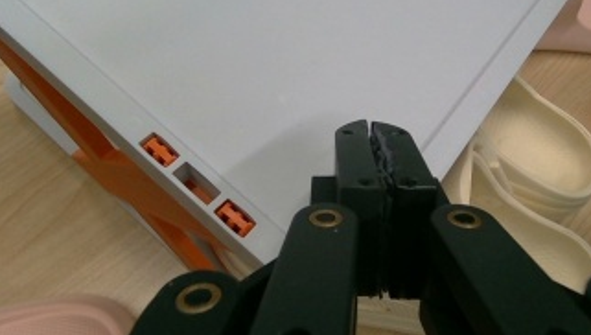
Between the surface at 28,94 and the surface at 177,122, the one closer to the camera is the surface at 177,122.
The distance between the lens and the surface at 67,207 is 27 centimetres.
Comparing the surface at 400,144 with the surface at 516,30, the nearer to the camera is the surface at 400,144.
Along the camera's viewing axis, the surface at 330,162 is 11 centimetres out.
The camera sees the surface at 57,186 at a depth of 27 centimetres.
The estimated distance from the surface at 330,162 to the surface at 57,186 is 23 centimetres.
